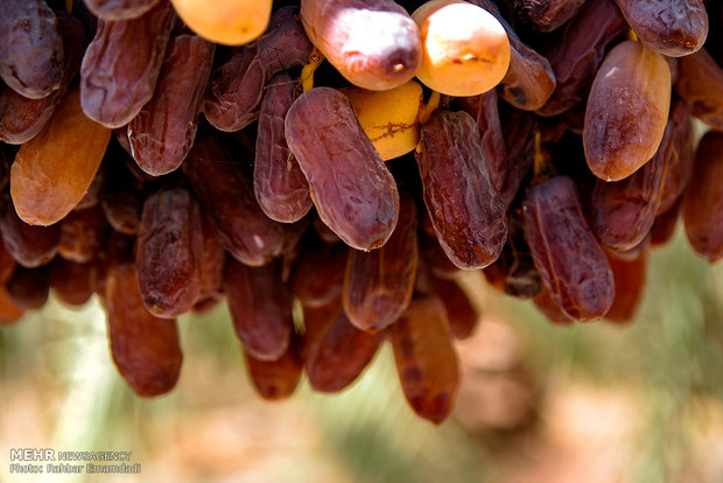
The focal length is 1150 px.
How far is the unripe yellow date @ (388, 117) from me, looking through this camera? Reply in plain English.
27.6 centimetres.
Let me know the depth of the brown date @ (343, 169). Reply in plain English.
Roughly 25.7 centimetres from the viewpoint.
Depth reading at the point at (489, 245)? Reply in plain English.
About 27.8 centimetres.
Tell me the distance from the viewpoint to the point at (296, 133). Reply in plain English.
Approximately 26.2 centimetres.
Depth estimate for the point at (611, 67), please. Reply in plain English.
The point at (611, 67) sits about 28.6 centimetres away.
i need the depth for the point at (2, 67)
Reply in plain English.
That's 27.0 centimetres.
